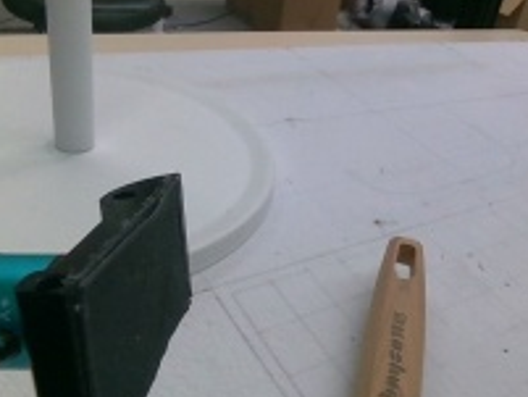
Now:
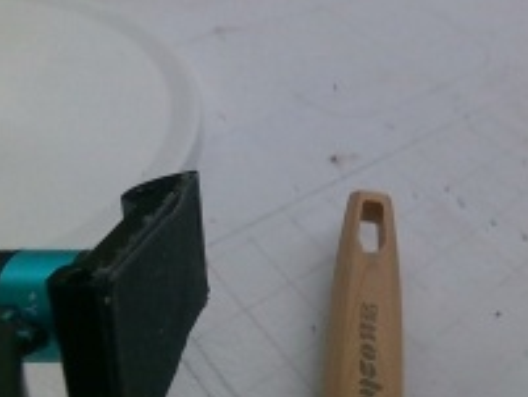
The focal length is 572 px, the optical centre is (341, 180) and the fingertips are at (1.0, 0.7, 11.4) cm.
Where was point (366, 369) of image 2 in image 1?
[394, 356]
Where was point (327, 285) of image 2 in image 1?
[365, 309]
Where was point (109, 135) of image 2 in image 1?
[203, 183]
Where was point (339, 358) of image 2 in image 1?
[373, 350]
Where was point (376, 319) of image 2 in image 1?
[405, 324]
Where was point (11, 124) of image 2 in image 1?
[132, 166]
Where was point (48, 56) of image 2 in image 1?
[160, 123]
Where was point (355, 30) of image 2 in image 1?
[401, 130]
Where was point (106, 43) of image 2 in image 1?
[203, 119]
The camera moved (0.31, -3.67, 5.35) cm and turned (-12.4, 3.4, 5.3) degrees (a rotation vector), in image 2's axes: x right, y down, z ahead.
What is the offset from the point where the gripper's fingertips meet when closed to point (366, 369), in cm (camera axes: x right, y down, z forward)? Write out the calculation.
Match in image 1: (394, 356)
Lens distortion: small
Without the rotation = (394, 356) rotated by (12.4, -3.4, -5.3) degrees = (368, 223)
Shift in y = 223 - 369 = -146 px
Pixels from centre = 223 - 180 = 43 px
Depth = (focal length * move down - pixels from centre * move ahead) / shift = (572 * (-3.67) - 43 * 5.35) / (-146) = (-2099.24 - 230.05) / (-146) = -2329.29 / (-146) = 16.0 cm
Right of the camera = (x - centre x) * depth / focal length = (366 - 341) * 16.0 / 572 = 0.7 cm
Down from the camera = (y - centre y) * depth / focal length = (369 - 180) * 16.0 / 572 = 5.3 cm
Offset = (right, down, depth) - fingertips = (0.7, 5.3, 16.0) - (1.0, 0.7, 11.4) = (-0.3, 4.6, 4.6) cm
Is that point where the fingertips would close? no
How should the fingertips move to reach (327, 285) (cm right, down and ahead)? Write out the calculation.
Match in image 1: (365, 309)
Lens distortion: small
Without the rotation = (365, 309) rotated by (12.4, -3.4, -5.3) degrees = (337, 182)
Shift in y = 182 - 285 = -103 px
Pixels from centre = 182 - 180 = 2 px
Depth = (focal length * move down - pixels from centre * move ahead) / shift = (572 * (-3.67) - 2 * 5.35) / (-103) = (-2099.24 - 10.7) / (-103) = -2109.94 / (-103) = 20.5 cm
Right of the camera = (x - centre x) * depth / focal length = (327 - 341) * 20.5 / 572 = -0.5 cm
Down from the camera = (y - centre y) * depth / focal length = (285 - 180) * 20.5 / 572 = 3.8 cm
Offset = (right, down, depth) - fingertips = (-0.5, 3.8, 20.5) - (1.0, 0.7, 11.4) = (-1.5, 3.1, 9.1) cm
Is that point where the fingertips would close? no
